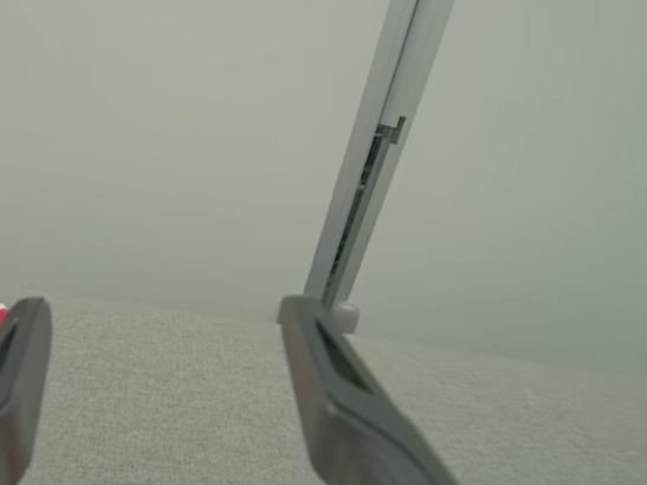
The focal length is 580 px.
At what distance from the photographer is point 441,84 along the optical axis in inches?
29.65

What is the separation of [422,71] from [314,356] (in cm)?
69.6

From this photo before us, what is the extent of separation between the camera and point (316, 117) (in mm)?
733

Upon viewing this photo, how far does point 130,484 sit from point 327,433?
0.726 ft

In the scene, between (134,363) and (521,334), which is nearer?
(134,363)

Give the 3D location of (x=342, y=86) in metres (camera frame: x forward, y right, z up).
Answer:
(0.727, 0.020, 0.187)

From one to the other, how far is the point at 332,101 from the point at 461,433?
17.96 inches

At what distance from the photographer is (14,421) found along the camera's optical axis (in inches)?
2.81

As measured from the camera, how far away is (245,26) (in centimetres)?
67.3

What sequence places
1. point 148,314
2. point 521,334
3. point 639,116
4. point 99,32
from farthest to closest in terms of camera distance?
point 521,334 → point 639,116 → point 99,32 → point 148,314

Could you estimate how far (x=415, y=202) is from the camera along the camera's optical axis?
31.74 inches

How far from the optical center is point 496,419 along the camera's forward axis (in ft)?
1.385

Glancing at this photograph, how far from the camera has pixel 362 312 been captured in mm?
855

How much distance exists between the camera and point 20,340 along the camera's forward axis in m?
0.081

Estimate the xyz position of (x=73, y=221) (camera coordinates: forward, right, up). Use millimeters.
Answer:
(710, -320, 30)

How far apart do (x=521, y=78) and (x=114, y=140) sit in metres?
0.494

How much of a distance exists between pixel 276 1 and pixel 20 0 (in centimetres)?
28.8

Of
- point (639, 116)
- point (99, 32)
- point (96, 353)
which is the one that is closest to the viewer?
point (96, 353)

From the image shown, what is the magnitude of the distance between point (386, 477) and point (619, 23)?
0.821m

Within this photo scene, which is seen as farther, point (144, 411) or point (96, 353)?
point (96, 353)

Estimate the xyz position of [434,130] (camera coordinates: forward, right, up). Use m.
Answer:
(0.773, 0.131, 0.138)

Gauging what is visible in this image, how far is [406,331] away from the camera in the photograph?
0.879 meters

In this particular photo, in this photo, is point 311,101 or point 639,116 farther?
point 639,116
